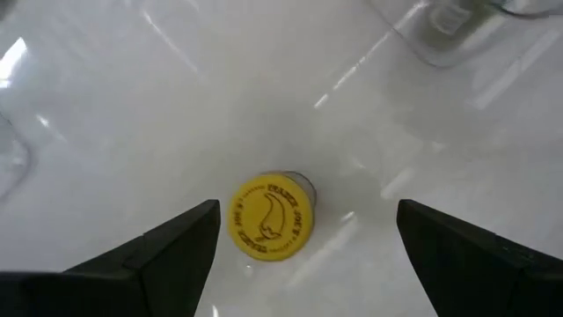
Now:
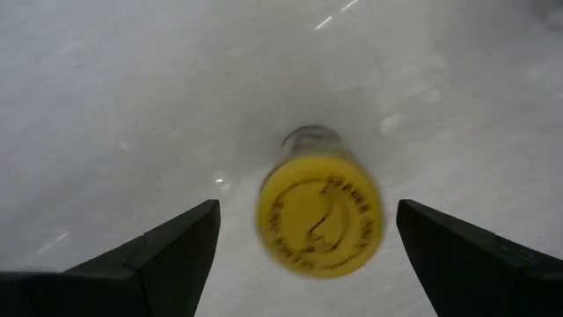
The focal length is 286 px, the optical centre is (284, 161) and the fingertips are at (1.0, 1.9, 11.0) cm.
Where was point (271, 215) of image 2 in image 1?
[235, 213]
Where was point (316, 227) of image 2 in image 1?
[264, 221]
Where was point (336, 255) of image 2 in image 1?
[280, 240]
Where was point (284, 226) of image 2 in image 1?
[244, 222]
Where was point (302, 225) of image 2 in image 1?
[254, 220]
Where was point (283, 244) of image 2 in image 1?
[244, 234]
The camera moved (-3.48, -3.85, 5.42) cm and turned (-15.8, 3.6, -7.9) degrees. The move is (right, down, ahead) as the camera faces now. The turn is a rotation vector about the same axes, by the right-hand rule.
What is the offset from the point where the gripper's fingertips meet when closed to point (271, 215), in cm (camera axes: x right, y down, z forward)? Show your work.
In image 1: (235, 213)
Lens distortion: small
Without the rotation = (235, 213) rotated by (15.8, -3.6, 7.9) degrees = (215, 125)
Disparity in y = 125 - 215 = -90 px
Pixels from centre = 125 - 161 = -36 px
Depth = (focal length · move down - pixels from centre · move ahead) / disparity = (286 · (-3.85) - (-36) · 5.42) / (-90) = (-1101.1 - (-195.12)) / (-90) = -905.98 / (-90) = 10.1 cm
Right of the camera = (x - centre x) · depth / focal length = (271 - 284) · 10.1 / 286 = -0.5 cm
Down from the camera = (y - centre y) · depth / focal length = (215 - 161) · 10.1 / 286 = 1.9 cm
Offset = (right, down, depth) - fingertips = (-0.5, 1.9, 10.1) - (1.0, 1.9, 11.0) = (-1.5, 0.0, -0.9) cm
Would closing now pinch that exact spot? yes
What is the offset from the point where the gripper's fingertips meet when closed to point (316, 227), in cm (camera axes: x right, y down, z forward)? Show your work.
In image 1: (264, 221)
Lens distortion: small
Without the rotation = (264, 221) rotated by (15.8, -3.6, 7.9) degrees = (244, 137)
Disparity in y = 137 - 227 = -90 px
Pixels from centre = 137 - 161 = -24 px
Depth = (focal length · move down - pixels from centre · move ahead) / disparity = (286 · (-3.85) - (-24) · 5.42) / (-90) = (-1101.1 - (-130.08)) / (-90) = -971.02 / (-90) = 10.8 cm
Right of the camera = (x - centre x) · depth / focal length = (316 - 284) · 10.8 / 286 = 1.2 cm
Down from the camera = (y - centre y) · depth / focal length = (227 - 161) · 10.8 / 286 = 2.5 cm
Offset = (right, down, depth) - fingertips = (1.2, 2.5, 10.8) - (1.0, 1.9, 11.0) = (0.2, 0.6, -0.2) cm
Would closing now pinch that exact spot? yes
